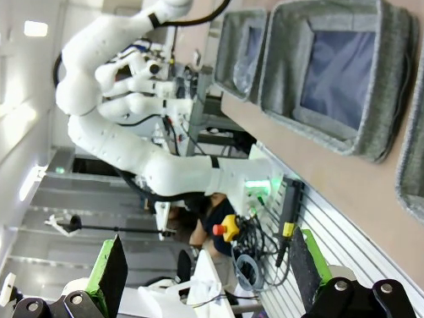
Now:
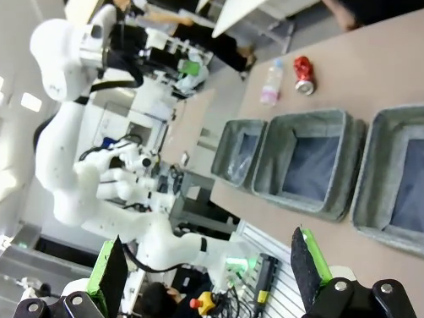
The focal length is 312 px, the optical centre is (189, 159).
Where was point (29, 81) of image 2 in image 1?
[30, 8]
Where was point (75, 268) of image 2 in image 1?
[114, 182]
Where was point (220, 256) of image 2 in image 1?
[238, 179]
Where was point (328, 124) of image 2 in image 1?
[355, 14]
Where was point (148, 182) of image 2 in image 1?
[166, 85]
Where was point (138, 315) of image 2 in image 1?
[172, 230]
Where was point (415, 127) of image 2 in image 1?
out of view
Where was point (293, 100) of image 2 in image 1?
out of view
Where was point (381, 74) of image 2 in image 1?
out of view
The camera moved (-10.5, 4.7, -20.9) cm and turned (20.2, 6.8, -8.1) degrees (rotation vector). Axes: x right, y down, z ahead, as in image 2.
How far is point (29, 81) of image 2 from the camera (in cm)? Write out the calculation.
Same point in image 1: (30, 8)
Lens distortion: too large to triangulate
Depth by eye ≈ 367.2 cm
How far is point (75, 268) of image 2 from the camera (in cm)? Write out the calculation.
Same point in image 1: (114, 182)
Lens distortion: too large to triangulate
Depth by eye ≈ 445.8 cm
